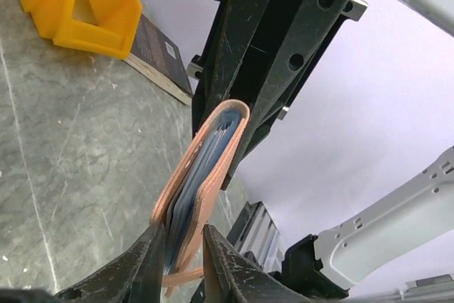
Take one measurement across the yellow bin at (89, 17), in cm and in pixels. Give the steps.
Actual span ≈ 12.6 cm
Edges: (32, 17), (139, 17)
Span in the image = 139 − 32 = 107 px
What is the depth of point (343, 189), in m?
0.69
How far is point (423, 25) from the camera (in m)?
0.55
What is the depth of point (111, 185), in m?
0.38
